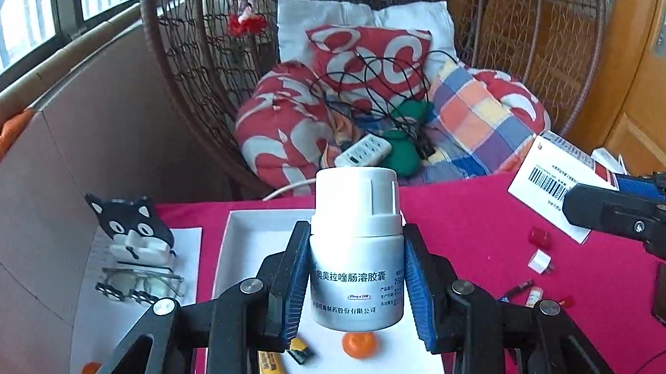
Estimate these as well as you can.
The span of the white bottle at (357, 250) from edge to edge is 0.032 m.
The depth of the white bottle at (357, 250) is 0.094 m.
